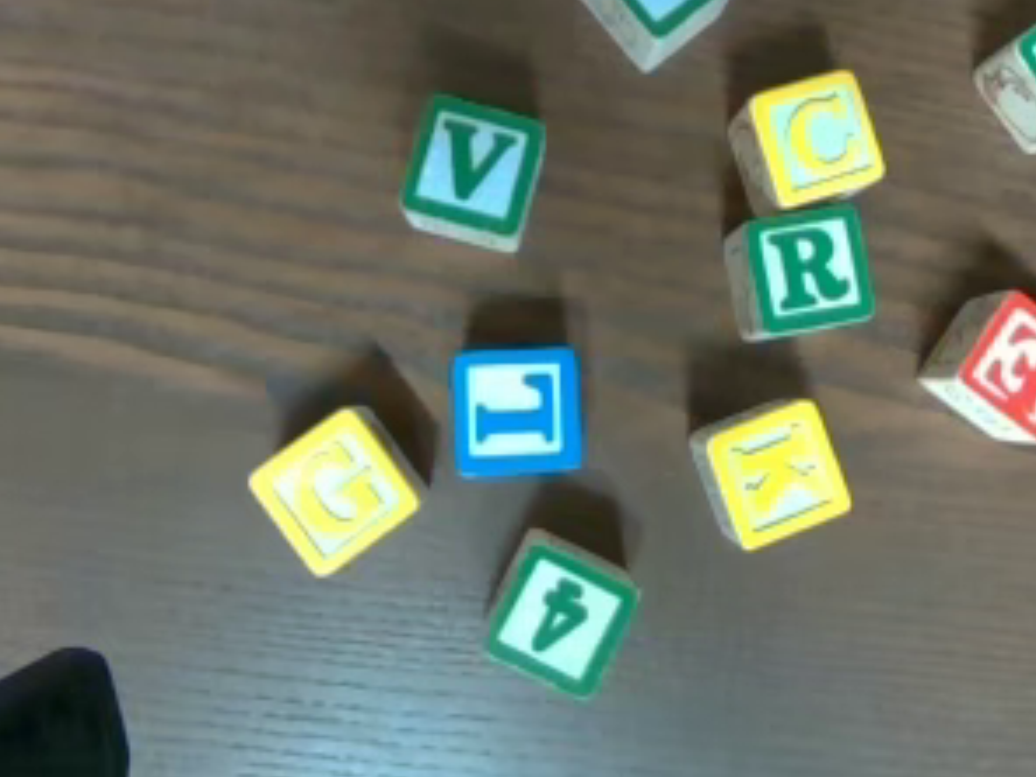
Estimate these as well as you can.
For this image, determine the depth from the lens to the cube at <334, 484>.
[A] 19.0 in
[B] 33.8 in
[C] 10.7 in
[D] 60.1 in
C

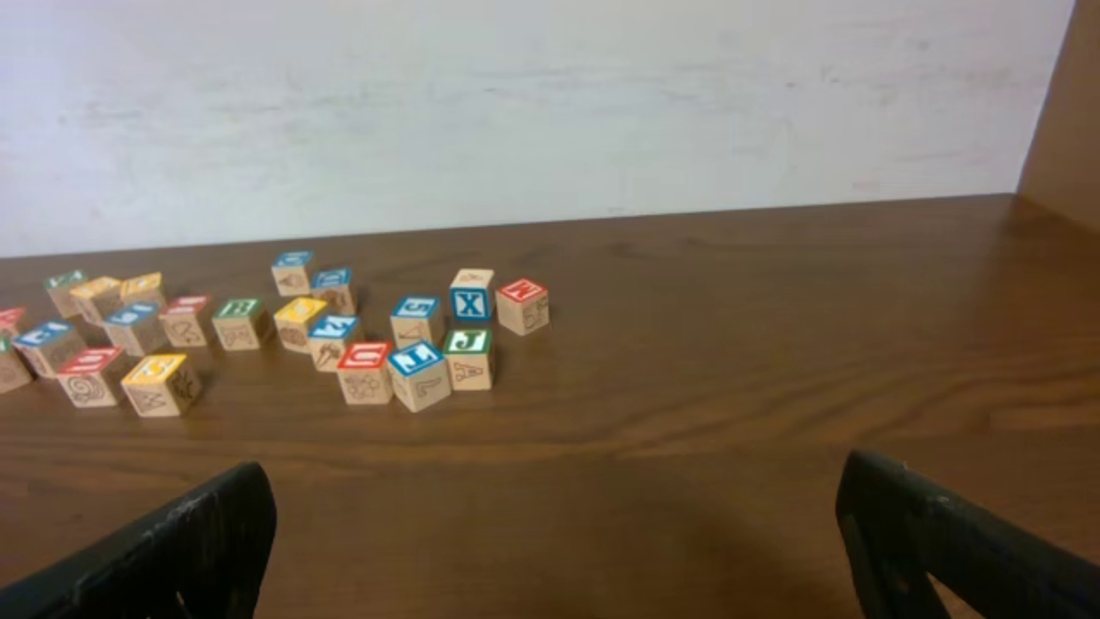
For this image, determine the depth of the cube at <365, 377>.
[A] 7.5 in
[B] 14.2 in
B

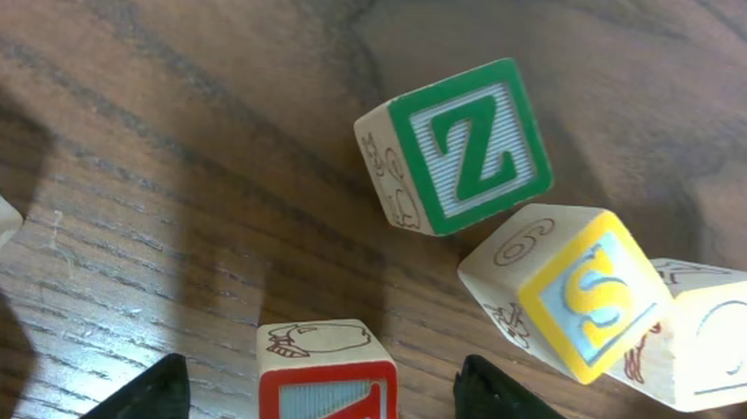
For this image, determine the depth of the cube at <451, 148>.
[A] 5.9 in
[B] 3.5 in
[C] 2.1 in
B

